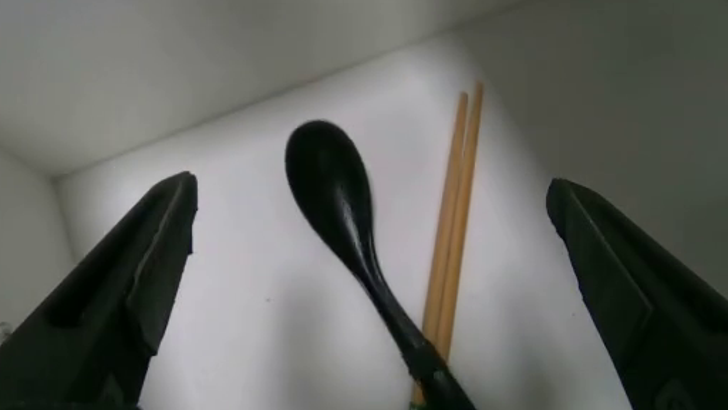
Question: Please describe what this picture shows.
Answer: The picture shows a black spoon and a pair of light wooden chopsticks lying on a pale surface with raised sides, with two dark gripper fingers visible at the left and right edges.

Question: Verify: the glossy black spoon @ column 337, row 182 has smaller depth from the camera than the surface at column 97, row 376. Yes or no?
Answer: No.

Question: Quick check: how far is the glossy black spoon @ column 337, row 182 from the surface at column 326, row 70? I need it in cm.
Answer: 7.3

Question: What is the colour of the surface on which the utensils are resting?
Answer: White or pale grey

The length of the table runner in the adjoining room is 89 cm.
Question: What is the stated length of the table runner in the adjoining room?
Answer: The stated length of the table runner is 89 cm.

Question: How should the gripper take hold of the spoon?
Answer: The gripper should close gently around the spoon's narrow handle and lift it slowly, without disturbing the items beside it.

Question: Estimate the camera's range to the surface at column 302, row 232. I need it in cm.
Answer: 25.5

